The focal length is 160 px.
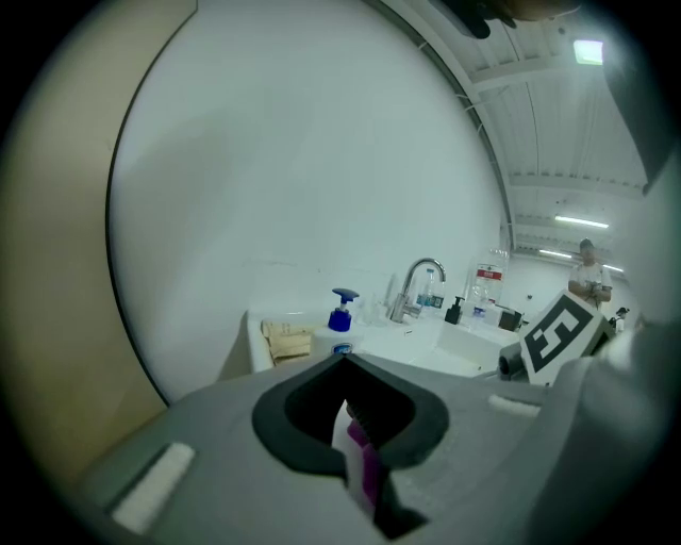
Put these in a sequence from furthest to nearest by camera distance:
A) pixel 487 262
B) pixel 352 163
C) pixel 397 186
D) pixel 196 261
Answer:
pixel 487 262, pixel 397 186, pixel 352 163, pixel 196 261

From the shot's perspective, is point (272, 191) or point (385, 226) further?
point (385, 226)

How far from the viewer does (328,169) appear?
0.398 metres

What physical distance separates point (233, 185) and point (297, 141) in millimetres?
198

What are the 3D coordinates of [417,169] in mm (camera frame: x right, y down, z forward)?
(329, -444, 589)

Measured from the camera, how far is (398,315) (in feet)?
1.889

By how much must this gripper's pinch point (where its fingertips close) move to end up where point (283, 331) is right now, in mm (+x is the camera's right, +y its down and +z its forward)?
(-144, 86, 242)

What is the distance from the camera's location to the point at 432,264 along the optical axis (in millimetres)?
541

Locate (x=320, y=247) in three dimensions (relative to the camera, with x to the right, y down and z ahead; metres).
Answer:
(-0.057, -0.068, 0.435)

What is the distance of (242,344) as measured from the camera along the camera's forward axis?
1.190ft

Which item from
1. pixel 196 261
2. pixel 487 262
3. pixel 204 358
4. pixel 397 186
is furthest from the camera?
pixel 487 262

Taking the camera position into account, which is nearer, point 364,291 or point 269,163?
point 269,163

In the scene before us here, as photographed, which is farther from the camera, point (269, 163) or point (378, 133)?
point (378, 133)

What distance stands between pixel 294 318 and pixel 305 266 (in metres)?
0.142

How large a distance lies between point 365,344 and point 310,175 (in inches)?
19.25

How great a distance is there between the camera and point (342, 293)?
0.212 m

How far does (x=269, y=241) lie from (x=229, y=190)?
0.149m

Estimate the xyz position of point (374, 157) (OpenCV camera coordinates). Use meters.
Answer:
(0.108, -0.386, 0.464)

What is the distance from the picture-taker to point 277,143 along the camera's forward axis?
0.314 meters

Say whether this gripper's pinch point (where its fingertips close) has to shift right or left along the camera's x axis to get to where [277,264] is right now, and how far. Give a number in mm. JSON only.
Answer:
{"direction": "left", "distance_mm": 167}

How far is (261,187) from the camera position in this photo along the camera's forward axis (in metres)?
0.324

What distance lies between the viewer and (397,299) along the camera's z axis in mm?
583

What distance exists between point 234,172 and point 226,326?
36.2 centimetres

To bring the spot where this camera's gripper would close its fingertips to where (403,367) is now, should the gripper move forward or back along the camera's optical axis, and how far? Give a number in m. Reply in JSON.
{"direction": "back", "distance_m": 0.030}

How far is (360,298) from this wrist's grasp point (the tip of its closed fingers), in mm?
438

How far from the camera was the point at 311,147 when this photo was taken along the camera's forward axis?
35.9cm

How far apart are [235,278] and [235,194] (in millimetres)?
191
